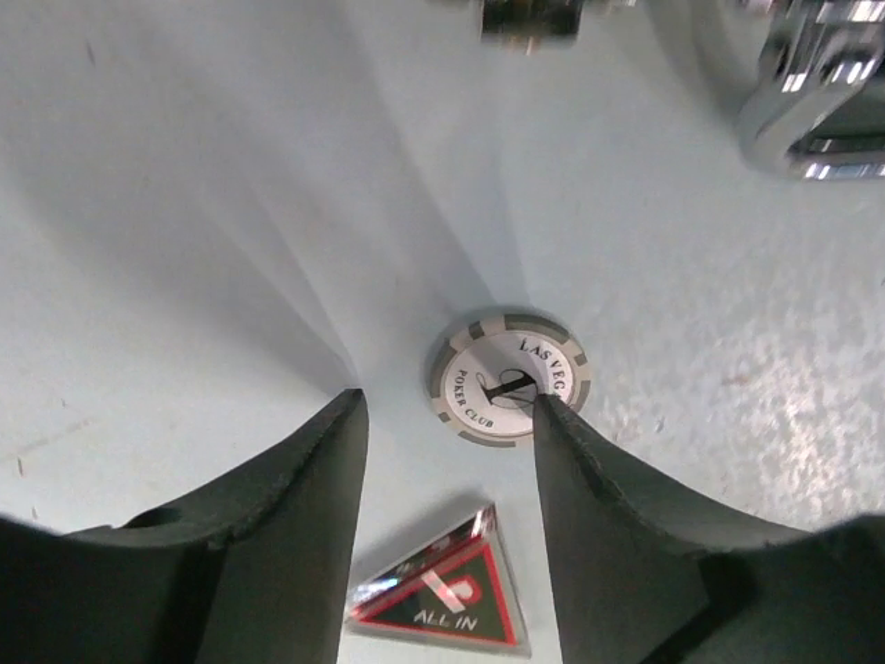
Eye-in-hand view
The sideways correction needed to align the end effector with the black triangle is 0.013m to the left.
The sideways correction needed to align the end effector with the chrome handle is 0.056m to the right.
